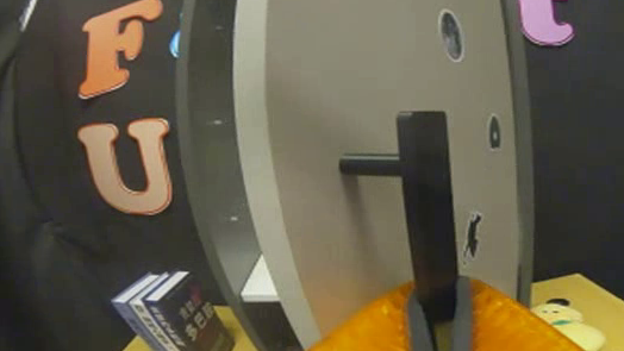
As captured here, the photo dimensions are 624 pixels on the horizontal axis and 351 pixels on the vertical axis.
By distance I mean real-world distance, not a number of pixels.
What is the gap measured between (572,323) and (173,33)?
1308 mm

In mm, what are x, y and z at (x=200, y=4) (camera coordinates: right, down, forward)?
(-157, -234, 436)

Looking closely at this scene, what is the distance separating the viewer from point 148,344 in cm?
68.2

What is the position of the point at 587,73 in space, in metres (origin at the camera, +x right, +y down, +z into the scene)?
(0.750, -0.333, 0.852)

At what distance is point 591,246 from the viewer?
0.912 m

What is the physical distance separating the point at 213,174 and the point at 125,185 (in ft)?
2.414

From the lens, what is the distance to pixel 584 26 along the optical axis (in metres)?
0.836

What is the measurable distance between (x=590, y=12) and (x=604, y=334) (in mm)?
1020

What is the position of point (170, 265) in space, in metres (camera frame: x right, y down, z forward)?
(-0.444, 0.305, 1.103)

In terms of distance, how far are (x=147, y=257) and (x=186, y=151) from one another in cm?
82.0

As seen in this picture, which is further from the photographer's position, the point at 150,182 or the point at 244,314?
the point at 150,182

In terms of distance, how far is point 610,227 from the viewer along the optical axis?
89.2cm

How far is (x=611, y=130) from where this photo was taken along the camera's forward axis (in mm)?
861

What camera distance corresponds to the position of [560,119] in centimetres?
87.9

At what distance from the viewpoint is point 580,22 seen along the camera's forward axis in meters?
0.835

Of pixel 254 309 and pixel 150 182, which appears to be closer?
pixel 254 309

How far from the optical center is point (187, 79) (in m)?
0.432

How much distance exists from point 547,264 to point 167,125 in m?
1.164

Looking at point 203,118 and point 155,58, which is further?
point 155,58

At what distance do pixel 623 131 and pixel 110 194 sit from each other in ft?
5.103

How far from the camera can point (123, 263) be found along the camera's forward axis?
1.121 metres
